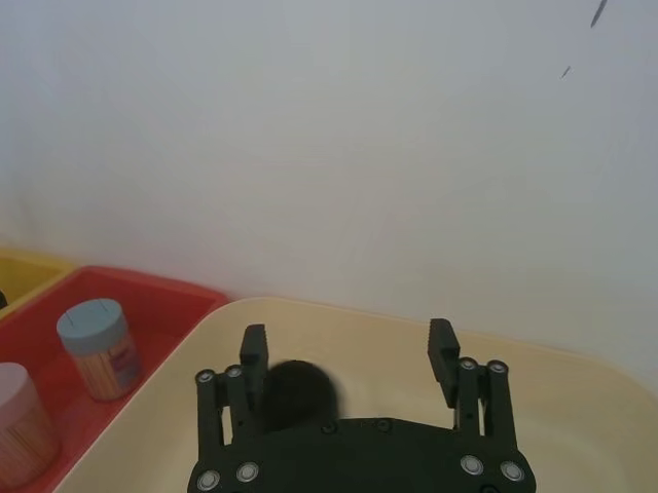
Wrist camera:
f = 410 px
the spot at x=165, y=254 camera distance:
42.5 cm
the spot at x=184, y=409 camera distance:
31.1 cm
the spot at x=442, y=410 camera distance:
33.9 cm
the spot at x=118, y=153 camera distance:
37.6 cm
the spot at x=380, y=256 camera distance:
33.4 cm
